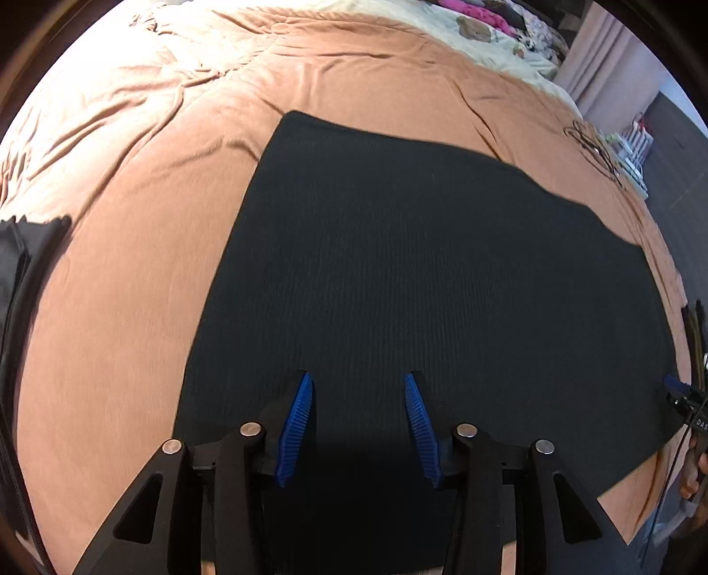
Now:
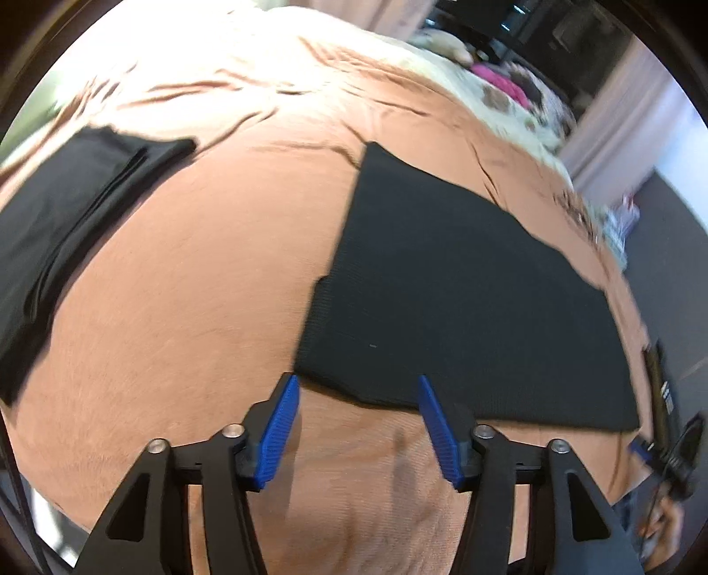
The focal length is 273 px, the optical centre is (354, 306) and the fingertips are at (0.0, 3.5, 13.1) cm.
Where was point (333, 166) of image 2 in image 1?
[222, 176]
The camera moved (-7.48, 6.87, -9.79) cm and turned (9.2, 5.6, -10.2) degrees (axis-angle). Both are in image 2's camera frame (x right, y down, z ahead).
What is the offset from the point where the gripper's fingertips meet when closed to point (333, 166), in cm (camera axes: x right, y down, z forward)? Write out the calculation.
Match in image 1: (222, 176)
Lens distortion: too large to triangulate
Depth by eye ≈ 27.4 cm
Right of the camera ≈ -2.4 cm
Down from the camera ≈ -15.5 cm
Offset = (right, down, depth) − fingertips = (-2.4, -15.5, 27.4) − (0.0, 3.5, 13.1) = (-2.4, -19.0, 14.3) cm
If I closed now, would that point be between the fingertips? no
